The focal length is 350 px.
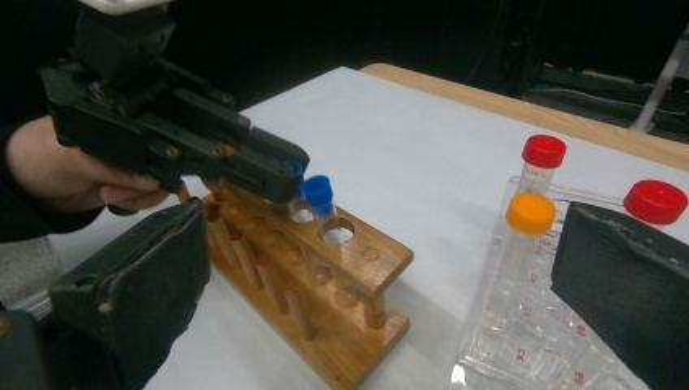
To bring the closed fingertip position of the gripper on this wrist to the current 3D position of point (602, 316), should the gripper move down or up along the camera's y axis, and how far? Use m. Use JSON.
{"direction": "down", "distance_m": 0.019}

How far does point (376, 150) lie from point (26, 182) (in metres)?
0.325

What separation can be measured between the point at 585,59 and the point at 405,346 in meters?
2.240

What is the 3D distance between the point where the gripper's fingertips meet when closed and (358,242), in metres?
0.098

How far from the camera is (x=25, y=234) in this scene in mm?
248

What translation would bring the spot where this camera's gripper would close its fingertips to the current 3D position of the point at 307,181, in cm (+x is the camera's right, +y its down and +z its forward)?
(-2.9, -1.4, 8.7)

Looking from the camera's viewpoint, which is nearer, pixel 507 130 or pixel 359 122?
pixel 507 130

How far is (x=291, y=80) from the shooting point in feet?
3.953

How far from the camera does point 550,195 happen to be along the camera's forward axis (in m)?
0.247

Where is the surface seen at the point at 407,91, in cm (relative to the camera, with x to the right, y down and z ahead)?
(10.0, -16.3, 55.9)

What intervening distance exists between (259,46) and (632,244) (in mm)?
1105

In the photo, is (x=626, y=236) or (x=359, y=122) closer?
(x=626, y=236)

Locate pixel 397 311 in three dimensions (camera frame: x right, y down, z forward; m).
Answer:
(0.038, 0.083, 0.251)

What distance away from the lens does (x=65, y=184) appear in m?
0.215

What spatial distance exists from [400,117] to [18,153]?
0.402 m

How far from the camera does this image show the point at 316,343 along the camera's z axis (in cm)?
23.7

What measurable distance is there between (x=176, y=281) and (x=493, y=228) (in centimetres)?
30.4

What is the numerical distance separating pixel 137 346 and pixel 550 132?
0.489 meters

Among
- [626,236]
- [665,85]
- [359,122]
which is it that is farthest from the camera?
[665,85]

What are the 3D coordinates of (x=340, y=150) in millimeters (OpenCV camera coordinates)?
(-4, -55, 442)

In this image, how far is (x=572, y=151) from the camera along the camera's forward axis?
40.2cm

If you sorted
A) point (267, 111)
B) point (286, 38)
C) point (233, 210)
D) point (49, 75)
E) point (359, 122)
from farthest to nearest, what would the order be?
point (286, 38), point (267, 111), point (359, 122), point (233, 210), point (49, 75)

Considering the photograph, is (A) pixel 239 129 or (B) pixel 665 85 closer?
(A) pixel 239 129

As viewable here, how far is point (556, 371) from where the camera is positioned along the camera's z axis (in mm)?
161

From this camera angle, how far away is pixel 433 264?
0.297 metres

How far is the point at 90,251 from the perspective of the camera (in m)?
0.343

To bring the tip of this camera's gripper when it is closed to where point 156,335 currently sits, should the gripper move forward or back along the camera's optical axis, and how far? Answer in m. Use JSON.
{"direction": "back", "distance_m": 0.047}
